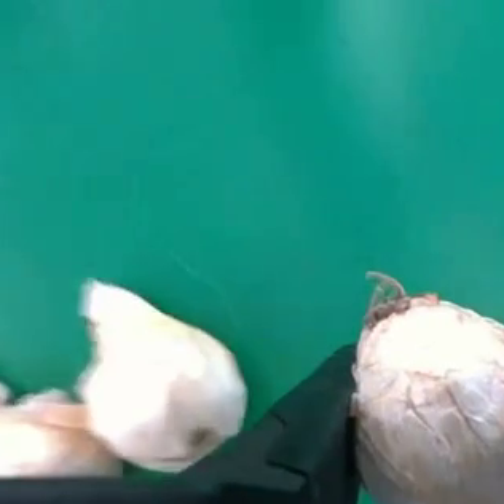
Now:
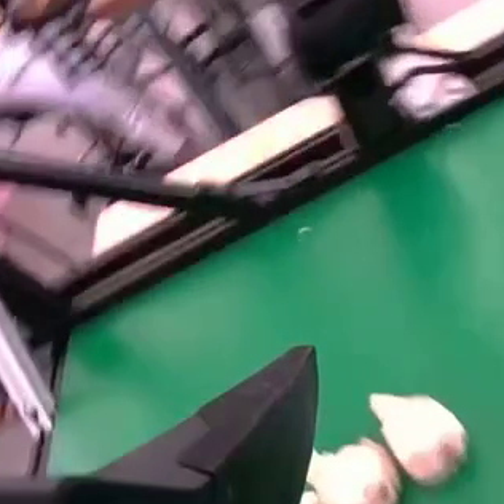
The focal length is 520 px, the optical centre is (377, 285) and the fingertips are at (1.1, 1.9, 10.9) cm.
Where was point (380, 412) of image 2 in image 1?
[99, 327]
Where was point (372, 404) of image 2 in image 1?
[89, 306]
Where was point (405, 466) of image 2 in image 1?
[120, 451]
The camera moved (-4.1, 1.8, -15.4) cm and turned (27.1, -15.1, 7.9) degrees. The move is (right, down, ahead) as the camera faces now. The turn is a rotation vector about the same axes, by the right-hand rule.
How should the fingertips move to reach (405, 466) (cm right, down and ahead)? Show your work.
Match in image 1: (120, 451)
Lens distortion: small
With the camera's turn undone = (120, 451) rotated by (-27.1, 15.1, -7.9) degrees = (269, 799)
Parallax in y = 799 − 466 = 333 px
Pixels from centre = 799 − 285 = 514 px
Depth = (focal length × move down − pixels from centre × move ahead) / parallax = (520 × 1.8 − 514 × (-15.4)) / 333 = (936 − (-7915.6)) / 333 = 8851.6 / 333 = 26.6 cm
Right of the camera = (x − centre x) × depth / focal length = (405 − 377) × 26.6 / 520 = 1.4 cm
Down from the camera = (y − centre y) × depth / focal length = (466 − 285) × 26.6 / 520 = 9.3 cm
Offset = (right, down, depth) − fingertips = (1.4, 9.3, 26.6) − (1.1, 1.9, 10.9) = (0.3, 7.4, 15.7) cm
If I closed now, would that point be between the fingertips? no
